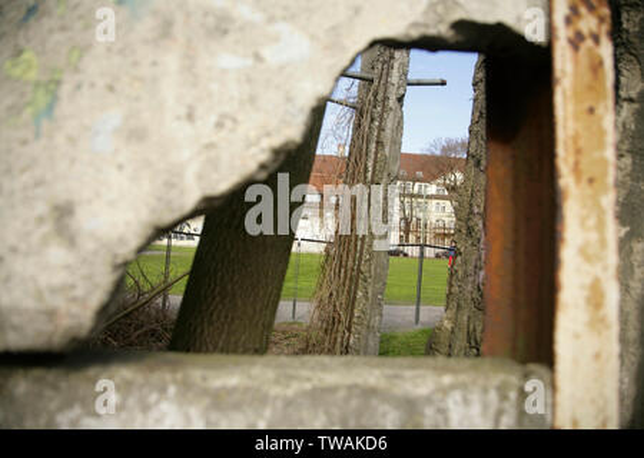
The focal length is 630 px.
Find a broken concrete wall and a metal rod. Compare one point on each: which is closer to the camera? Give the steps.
Broken concrete wall: at (467, 242), depth ≈ 360.5 cm
Metal rod: at (408, 82), depth ≈ 461.1 cm
Depths: 360.5 < 461.1
Closer to the camera: broken concrete wall
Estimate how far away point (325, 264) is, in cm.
467.0
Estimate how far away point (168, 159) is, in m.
1.957
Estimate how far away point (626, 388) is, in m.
2.291
